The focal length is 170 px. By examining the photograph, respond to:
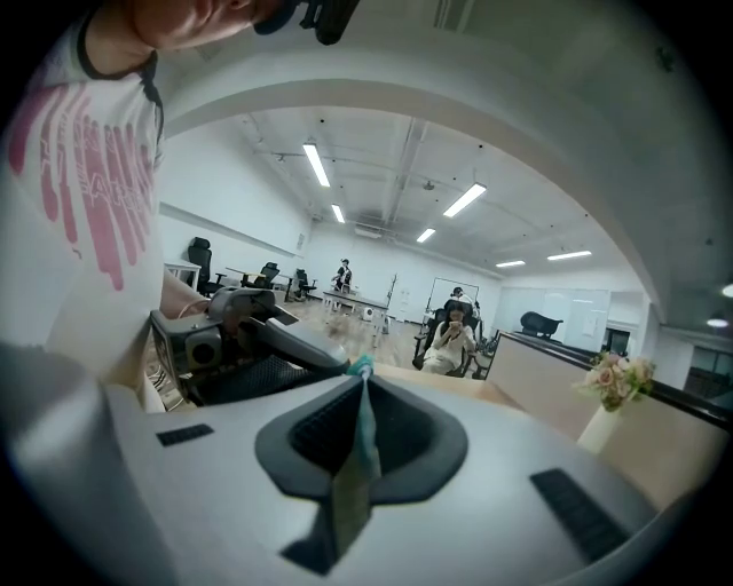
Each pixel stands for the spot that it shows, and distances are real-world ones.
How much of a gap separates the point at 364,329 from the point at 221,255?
349.6cm

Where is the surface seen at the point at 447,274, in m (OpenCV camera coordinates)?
(2.644, -0.497, 5.278)

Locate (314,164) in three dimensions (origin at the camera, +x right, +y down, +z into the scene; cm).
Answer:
(-86.5, -210.7, 245.8)

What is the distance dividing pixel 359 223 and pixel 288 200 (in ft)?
7.594

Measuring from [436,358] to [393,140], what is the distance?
318.5 cm

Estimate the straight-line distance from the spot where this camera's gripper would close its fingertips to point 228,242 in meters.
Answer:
4.044

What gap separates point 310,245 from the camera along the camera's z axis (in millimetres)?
5693

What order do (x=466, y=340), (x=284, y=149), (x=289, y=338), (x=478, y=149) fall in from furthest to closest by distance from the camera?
(x=284, y=149) > (x=478, y=149) > (x=466, y=340) > (x=289, y=338)

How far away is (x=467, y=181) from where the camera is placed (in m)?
2.850

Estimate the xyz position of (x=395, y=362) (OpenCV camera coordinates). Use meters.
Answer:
(0.464, 1.138, 2.542)

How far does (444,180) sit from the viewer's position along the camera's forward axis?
120.66 inches

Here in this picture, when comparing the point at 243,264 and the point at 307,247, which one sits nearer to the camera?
the point at 243,264

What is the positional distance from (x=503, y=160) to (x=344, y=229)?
15.371ft

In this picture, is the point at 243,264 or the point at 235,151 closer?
the point at 235,151

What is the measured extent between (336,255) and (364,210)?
5.741ft

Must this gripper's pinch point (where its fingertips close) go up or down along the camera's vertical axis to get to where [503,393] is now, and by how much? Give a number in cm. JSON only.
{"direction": "down", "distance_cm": 41.0}

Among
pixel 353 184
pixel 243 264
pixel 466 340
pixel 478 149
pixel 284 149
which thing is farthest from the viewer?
pixel 353 184

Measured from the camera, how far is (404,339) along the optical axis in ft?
13.094

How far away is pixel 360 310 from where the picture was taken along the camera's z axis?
16.770 feet

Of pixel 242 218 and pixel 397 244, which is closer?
pixel 242 218

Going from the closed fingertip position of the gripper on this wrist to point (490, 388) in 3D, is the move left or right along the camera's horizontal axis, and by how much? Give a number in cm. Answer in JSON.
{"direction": "right", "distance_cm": 56.7}

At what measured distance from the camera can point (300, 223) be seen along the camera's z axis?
534.2 centimetres

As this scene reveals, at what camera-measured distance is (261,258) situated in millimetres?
4038

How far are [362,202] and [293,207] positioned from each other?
81.94 inches

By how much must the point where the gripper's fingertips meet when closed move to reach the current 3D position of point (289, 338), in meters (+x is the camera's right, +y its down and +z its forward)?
(-0.052, -0.015, 0.018)

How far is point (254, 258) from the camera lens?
3.796 metres

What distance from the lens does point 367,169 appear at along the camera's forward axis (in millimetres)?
3235
